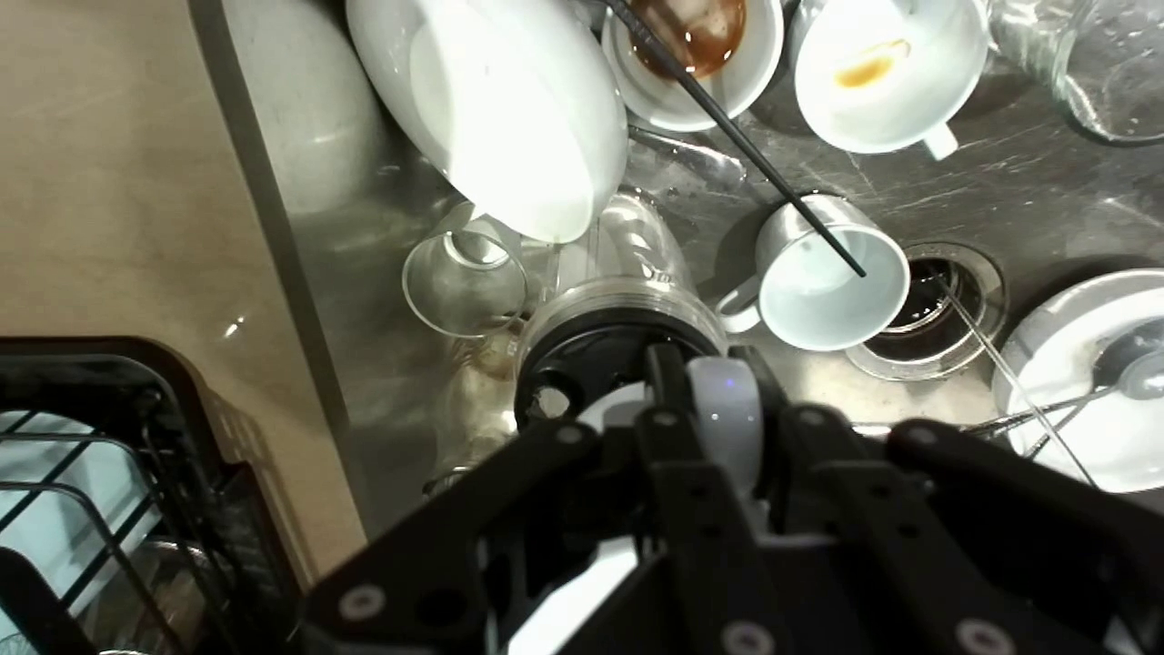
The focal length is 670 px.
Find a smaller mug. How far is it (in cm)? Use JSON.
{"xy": [887, 53], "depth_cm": 38.4}
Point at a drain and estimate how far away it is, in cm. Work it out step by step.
Pixel: (928, 347)
Opposite edges: (899, 381), (974, 251)
Apparent span = sqrt((974 - 899)**2 + (381 - 251)**2) = 150 px
Real span ~ 11.2 cm
Distance from the camera = focal length * real span / apparent span = 670 * 11.2 / 150 = 50.0 cm
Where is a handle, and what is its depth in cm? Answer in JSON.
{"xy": [749, 319], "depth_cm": 42.6}
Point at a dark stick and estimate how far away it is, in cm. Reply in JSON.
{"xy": [640, 33], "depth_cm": 32.3}
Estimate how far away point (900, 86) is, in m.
0.381
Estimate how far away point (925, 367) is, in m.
0.516
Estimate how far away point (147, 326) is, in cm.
30.0
